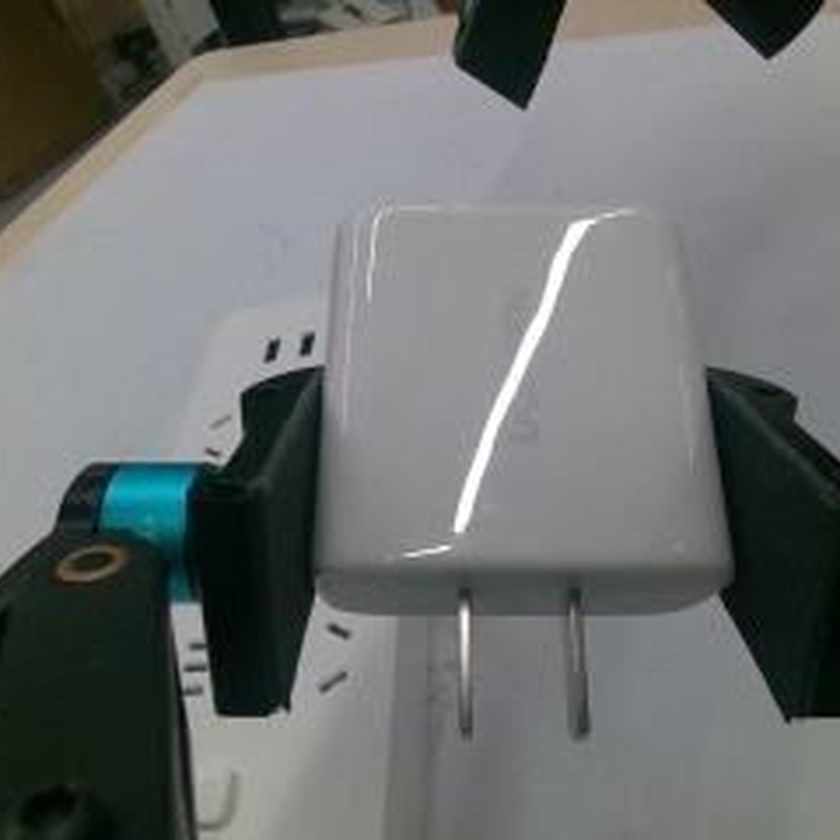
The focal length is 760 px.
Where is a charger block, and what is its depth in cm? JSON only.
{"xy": [519, 481], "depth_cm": 7.4}
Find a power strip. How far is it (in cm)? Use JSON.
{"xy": [309, 771], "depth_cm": 17.4}
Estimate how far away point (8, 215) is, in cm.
213.0
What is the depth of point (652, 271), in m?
0.085
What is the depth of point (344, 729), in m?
0.179
